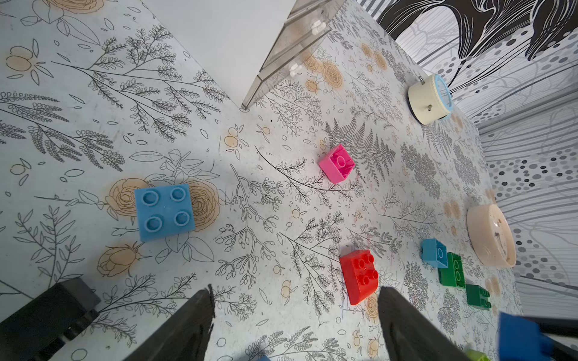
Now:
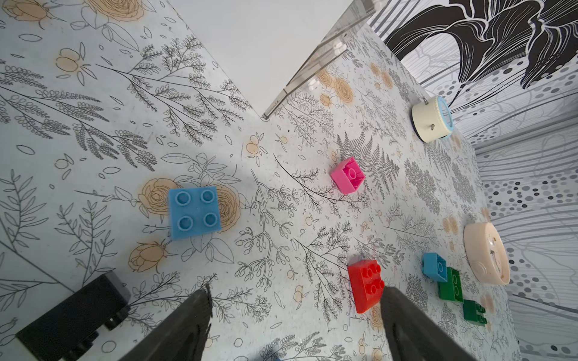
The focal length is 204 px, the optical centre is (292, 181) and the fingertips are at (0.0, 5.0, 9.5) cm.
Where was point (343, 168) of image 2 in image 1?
[331, 156]
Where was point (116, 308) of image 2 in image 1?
[76, 316]
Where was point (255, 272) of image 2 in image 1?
[238, 270]
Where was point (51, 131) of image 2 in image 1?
[5, 135]
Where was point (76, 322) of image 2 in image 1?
[37, 332]
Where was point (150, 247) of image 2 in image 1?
[121, 250]
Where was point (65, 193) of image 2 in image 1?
[23, 199]
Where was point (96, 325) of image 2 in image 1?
[58, 334]
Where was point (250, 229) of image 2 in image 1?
[231, 226]
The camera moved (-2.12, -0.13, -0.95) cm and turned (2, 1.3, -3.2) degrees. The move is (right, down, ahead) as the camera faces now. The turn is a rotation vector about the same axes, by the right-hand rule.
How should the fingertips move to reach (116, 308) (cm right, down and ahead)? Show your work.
In image 1: (76, 316)
Lens distortion: small
Without the rotation = (76, 316) rotated by (-2, -1.3, 3.2) degrees = (53, 317)
Disparity in x = 53 - 116 = -63 px
Pixels from centre = 53 - 292 = -239 px
Depth = (focal length * move right - pixels from centre * move ahead) / disparity = (204 * (-2.12) - (-239) * (-0.95)) / (-63) = (-432.48 - 227.05) / (-63) = -659.53 / (-63) = 10.5 cm
Right of the camera: about -9.1 cm
Down from the camera: about 6.1 cm
From the fingertips = (right, down, depth) - fingertips = (-9.1, 6.1, 10.5) - (0.0, 5.0, 9.5) = (-9.1, 1.1, 1.0) cm
Is that point where the fingertips would close? no
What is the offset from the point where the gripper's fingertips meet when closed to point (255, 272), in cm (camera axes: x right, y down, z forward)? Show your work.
In image 1: (238, 270)
Lens distortion: small
Without the rotation = (238, 270) rotated by (-2, -1.3, 3.2) degrees = (227, 276)
Disparity in x = 227 - 255 = -28 px
Pixels from centre = 227 - 292 = -65 px
Depth = (focal length * move right - pixels from centre * move ahead) / disparity = (204 * (-2.12) - (-65) * (-0.95)) / (-28) = (-432.48 - 61.75) / (-28) = -494.23 / (-28) = 17.7 cm
Right of the camera: about -3.2 cm
Down from the camera: about 7.4 cm
From the fingertips = (right, down, depth) - fingertips = (-3.2, 7.4, 17.7) - (0.0, 5.0, 9.5) = (-3.2, 2.4, 8.2) cm
Is that point where the fingertips would close? no
